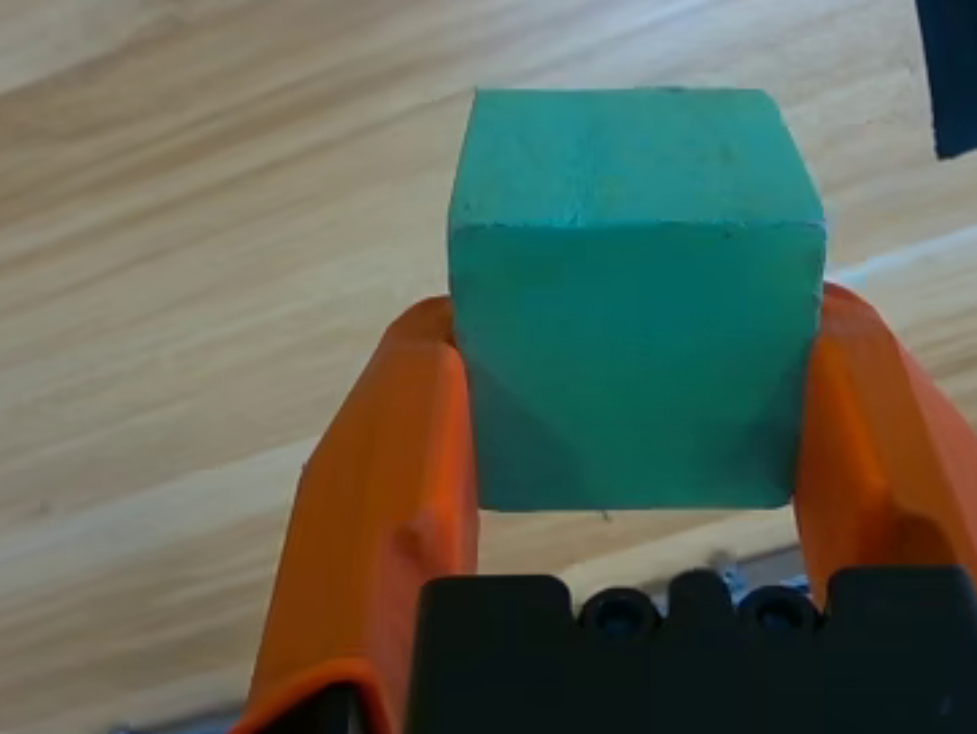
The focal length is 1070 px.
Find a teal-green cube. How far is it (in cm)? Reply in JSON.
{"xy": [638, 233], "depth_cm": 11.3}
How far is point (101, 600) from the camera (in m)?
0.387
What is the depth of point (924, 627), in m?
0.075
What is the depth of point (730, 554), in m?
0.398
